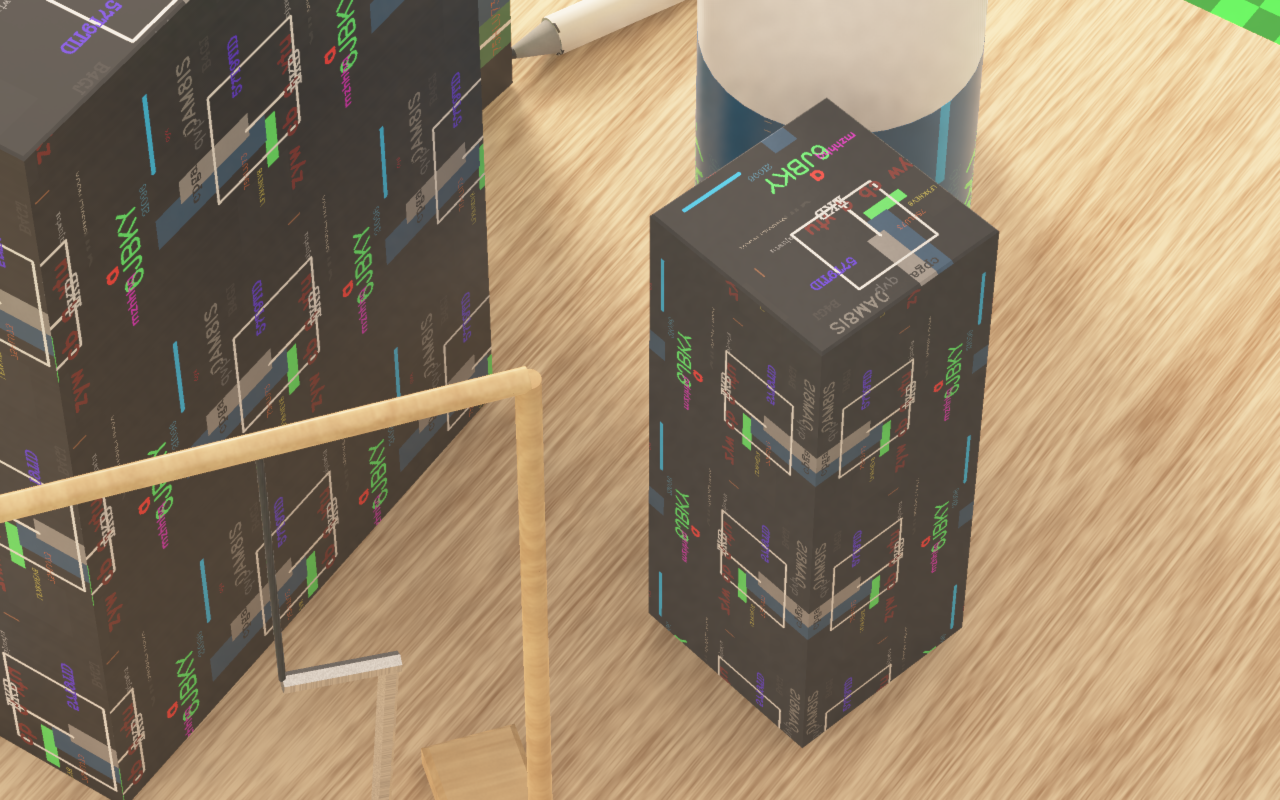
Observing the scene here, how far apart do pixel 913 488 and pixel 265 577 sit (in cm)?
20.7

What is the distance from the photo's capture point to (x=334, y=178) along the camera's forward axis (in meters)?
1.283

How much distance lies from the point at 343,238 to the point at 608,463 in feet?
0.547

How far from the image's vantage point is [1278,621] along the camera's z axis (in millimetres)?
1395

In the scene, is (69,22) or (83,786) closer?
(69,22)

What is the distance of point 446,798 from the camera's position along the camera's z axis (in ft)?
4.386

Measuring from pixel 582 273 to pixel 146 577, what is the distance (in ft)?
0.830

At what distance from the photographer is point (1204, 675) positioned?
1.381 m

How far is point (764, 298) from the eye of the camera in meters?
1.232

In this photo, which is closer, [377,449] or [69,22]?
[69,22]

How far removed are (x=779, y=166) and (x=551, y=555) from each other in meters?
0.201

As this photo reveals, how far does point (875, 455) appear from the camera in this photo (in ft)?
4.194

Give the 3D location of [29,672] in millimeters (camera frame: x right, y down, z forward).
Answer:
(-184, 82, 1323)

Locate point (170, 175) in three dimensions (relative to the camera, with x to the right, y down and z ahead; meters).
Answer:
(-0.128, -0.061, 1.196)

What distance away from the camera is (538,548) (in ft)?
3.786

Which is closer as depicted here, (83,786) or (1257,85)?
(83,786)

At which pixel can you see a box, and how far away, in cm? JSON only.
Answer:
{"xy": [815, 416], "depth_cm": 124.0}

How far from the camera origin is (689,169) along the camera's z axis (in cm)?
152.0
